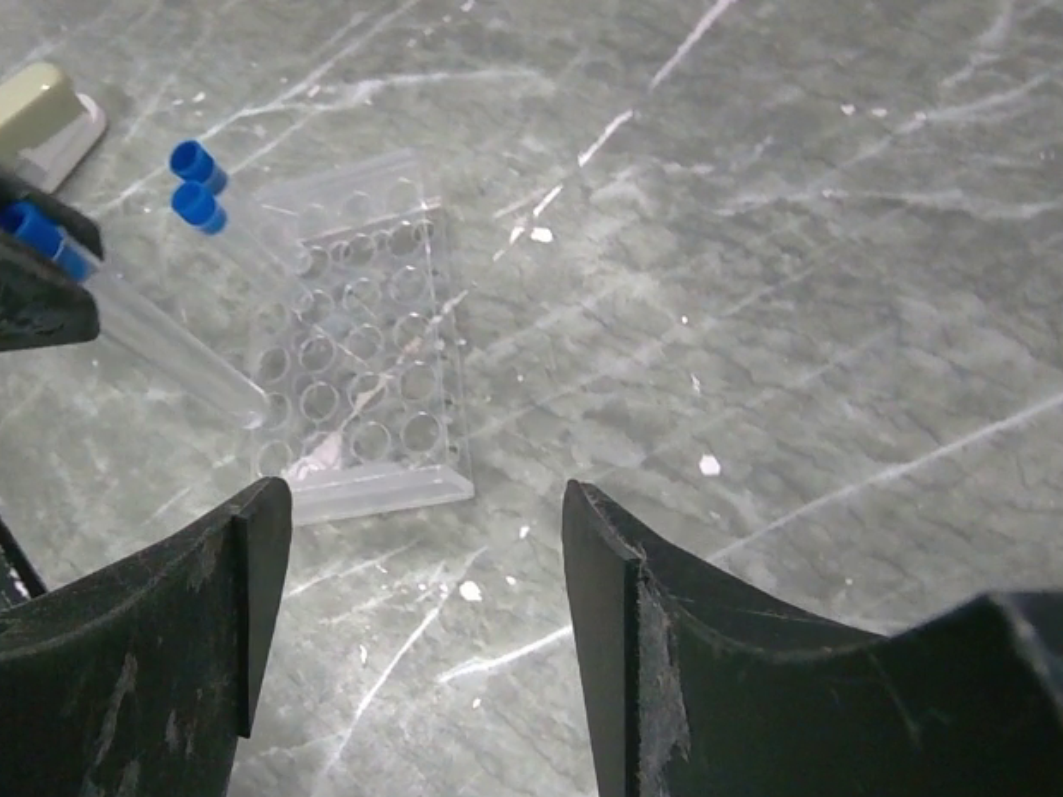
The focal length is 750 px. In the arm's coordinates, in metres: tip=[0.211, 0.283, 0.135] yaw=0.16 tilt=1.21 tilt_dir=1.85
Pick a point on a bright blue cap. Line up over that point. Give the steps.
Bright blue cap: at (196, 206)
Spot straight below the gripper: (543, 570)
Error right in the picture ≈ -0.095 m
Error up in the picture ≈ 0.112 m
Picture right, in the arm's axes = (cos(yaw), sin(yaw)) = (cos(0.16), sin(0.16)) = (0.987, 0.159)
Picture up, in the arm's axes = (-sin(yaw), cos(yaw)) = (-0.159, 0.987)
Move = error right × picture right + error up × picture up = -0.095 × (0.987, 0.159) + 0.112 × (-0.159, 0.987) = (-0.112, 0.095) m
New position = tip + move = (0.211, 0.283) + (-0.112, 0.095) = (0.099, 0.378) m
Length of the move = √((-0.112)² + 0.095²) = 0.147 m
Lined up before the move (within 0.02 m)? 0.147 ≥ 0.02, so no
